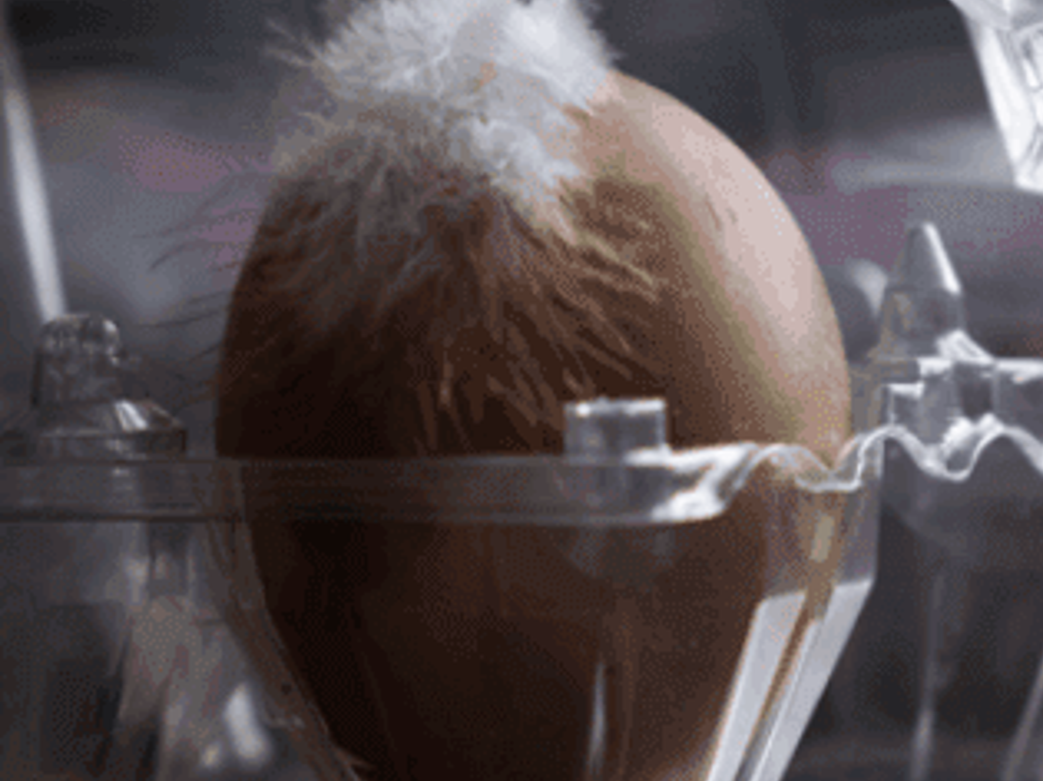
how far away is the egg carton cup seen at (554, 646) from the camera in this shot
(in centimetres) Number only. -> 20.1
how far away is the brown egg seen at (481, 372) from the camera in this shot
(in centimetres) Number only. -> 20.1
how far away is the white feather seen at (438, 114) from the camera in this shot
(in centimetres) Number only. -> 20.6
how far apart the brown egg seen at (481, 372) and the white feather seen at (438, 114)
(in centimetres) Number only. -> 1.9
